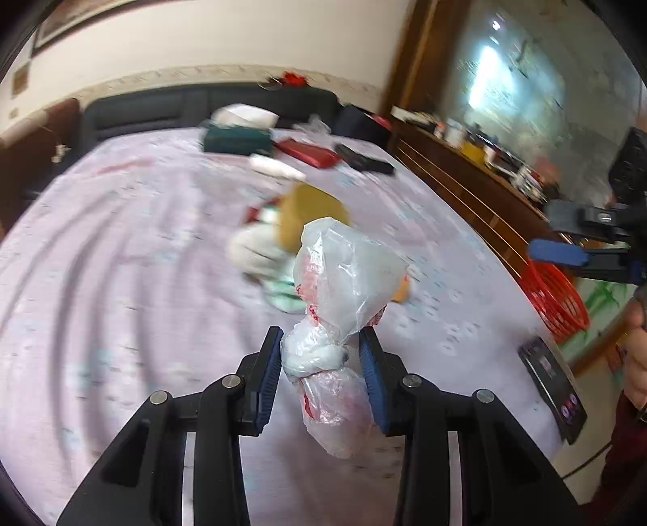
Depth to the spot at (x=187, y=272), please.
Options: 21.4 centimeters | 4.7 centimeters | 2.2 centimeters | 10.0 centimeters
Answer: 21.4 centimeters
Pick the nearer of the spot at (x=326, y=364) and the spot at (x=146, y=431).
Options: the spot at (x=146, y=431) | the spot at (x=326, y=364)
Answer: the spot at (x=146, y=431)
Between the spot at (x=267, y=168) and the spot at (x=500, y=247), which is nearer the lens?
Options: the spot at (x=267, y=168) | the spot at (x=500, y=247)
Answer: the spot at (x=267, y=168)
